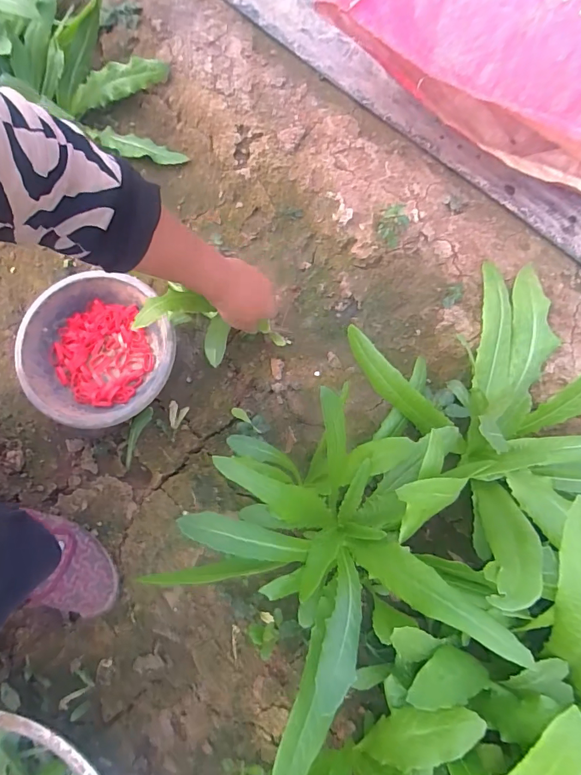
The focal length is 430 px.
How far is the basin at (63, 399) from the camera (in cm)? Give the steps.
Edge pixels: (14, 349), (176, 349)
Physical size ≈ 22.1 cm
Size in pixels = 176 − 14 = 162 px
Depth = focal length × physical size / size in pixels = 430 × 22.1 / 162 = 58.7 cm
